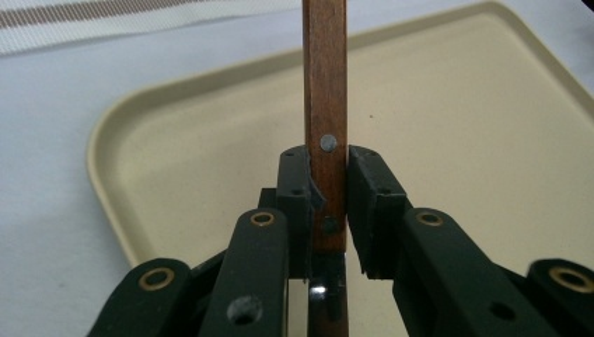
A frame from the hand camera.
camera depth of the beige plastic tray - 8.9 in
